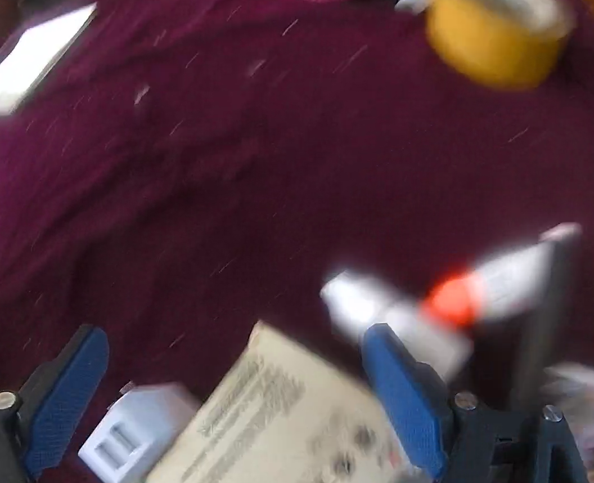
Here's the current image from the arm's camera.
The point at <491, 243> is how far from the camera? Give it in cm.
15.0
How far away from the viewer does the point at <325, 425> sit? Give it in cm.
9.4
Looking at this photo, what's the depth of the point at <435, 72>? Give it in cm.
19.4
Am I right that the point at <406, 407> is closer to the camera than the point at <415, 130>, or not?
Yep.
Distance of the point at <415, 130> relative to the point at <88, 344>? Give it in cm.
18.4
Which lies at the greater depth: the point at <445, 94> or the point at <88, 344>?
point at <445, 94>
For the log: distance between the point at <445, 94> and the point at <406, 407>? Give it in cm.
18.0
